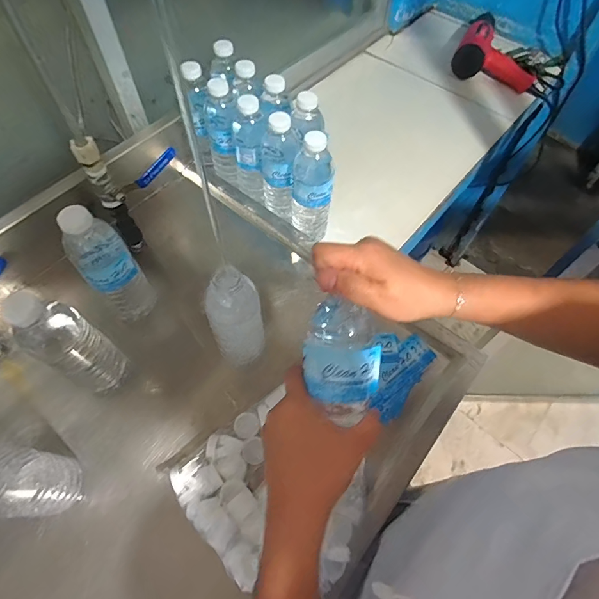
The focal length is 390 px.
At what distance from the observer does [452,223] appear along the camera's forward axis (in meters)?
1.53

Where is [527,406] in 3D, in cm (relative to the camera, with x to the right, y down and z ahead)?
(83.9, 39.3, 142.4)

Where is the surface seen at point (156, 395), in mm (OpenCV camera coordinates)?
(-215, 145, 581)

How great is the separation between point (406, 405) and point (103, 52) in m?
0.64

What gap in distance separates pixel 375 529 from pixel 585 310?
0.32m

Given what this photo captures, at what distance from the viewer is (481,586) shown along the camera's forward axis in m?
0.22

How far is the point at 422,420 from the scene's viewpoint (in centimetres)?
51.8

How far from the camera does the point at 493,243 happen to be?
1.80 metres

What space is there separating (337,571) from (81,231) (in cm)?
46.1

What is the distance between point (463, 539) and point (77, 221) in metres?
0.45

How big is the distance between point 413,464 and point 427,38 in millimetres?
1103

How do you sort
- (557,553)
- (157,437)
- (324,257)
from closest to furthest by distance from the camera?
(557,553), (324,257), (157,437)

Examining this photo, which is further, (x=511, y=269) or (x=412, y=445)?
(x=511, y=269)

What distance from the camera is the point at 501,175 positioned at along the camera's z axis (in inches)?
49.25

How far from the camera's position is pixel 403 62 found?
0.96 meters

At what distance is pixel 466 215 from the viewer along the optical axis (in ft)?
4.79

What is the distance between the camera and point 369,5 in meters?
0.98

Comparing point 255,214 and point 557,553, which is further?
point 255,214

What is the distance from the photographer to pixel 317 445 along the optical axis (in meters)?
0.31

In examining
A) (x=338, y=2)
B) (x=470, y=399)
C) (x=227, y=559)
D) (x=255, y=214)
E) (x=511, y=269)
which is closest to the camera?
(x=227, y=559)

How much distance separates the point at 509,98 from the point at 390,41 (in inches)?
13.52

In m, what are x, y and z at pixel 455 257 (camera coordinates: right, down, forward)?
(0.670, -0.179, 1.654)

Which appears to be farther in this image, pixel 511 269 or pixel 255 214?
pixel 511 269
